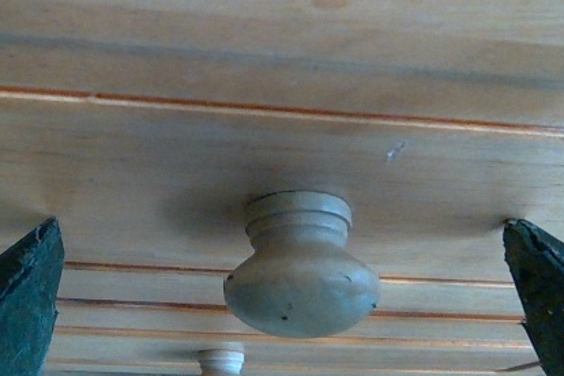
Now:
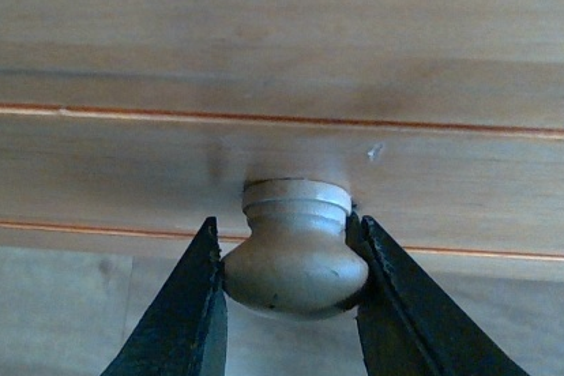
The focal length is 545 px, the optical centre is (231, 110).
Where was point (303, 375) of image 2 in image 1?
out of view
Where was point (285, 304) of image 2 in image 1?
moved
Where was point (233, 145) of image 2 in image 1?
moved
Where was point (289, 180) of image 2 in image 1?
moved
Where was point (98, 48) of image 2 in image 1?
moved
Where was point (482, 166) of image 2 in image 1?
moved
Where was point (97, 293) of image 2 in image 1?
out of view
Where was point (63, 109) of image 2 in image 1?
moved
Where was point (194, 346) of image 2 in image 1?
on the gripper
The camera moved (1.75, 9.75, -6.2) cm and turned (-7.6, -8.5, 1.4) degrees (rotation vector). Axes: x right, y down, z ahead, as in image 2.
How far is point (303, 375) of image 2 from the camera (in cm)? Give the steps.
In image 1: out of view, so can't triangulate
Depth by eye ≈ 40.1 cm
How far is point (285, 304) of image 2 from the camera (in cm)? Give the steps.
In image 1: it moved, so can't triangulate
Depth by eye ≈ 8.3 cm
